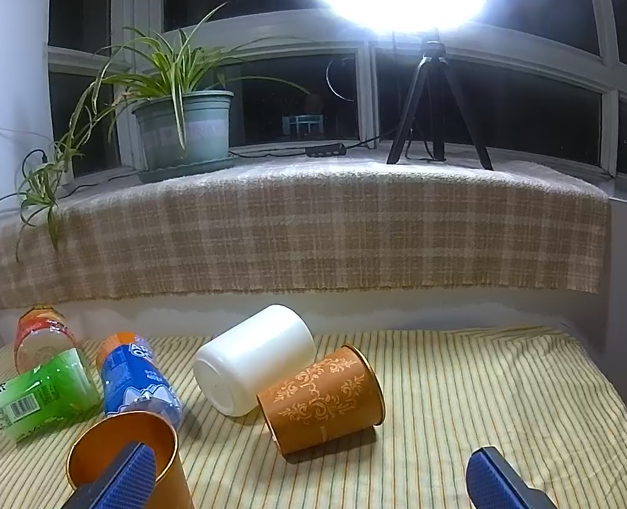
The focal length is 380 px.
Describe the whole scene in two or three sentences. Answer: A striped cloth covers a surface holding a few bottles, a white cylindrical container and two orange-brown cylindrical containers, with blue gripper fingertips at the bottom edge. Behind it, a plaid cloth is draped over a windowsill where a potted plant and a lit lamp on a black tripod stand. The windows are dark.
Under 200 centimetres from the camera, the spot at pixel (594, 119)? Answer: Yep.
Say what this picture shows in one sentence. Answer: Several bottles and cylindrical containers lie or stand on a striped cloth in front of a windowsill with a potted plant and a bright light on a tripod.
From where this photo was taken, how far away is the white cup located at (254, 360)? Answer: 29.9 centimetres.
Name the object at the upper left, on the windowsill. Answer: It is a potted plant with long, thin leaves.
